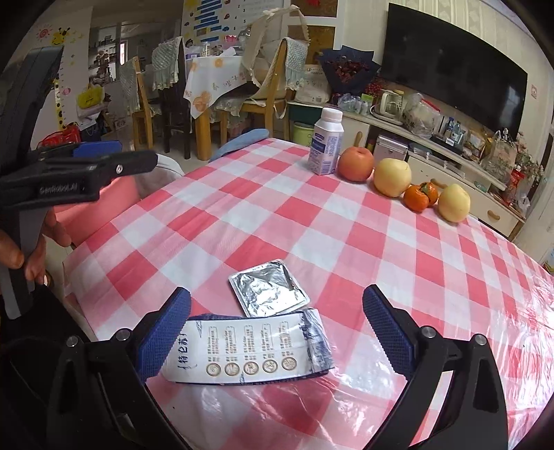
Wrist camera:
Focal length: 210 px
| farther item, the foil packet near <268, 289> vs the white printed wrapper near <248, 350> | foil packet |
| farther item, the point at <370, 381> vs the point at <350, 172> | point at <350, 172> |
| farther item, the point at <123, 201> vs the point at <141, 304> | point at <123, 201> |
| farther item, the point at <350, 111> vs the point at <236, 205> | point at <350, 111> |
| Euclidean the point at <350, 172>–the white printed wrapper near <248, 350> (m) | 0.37 |
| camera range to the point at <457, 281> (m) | 0.23 |
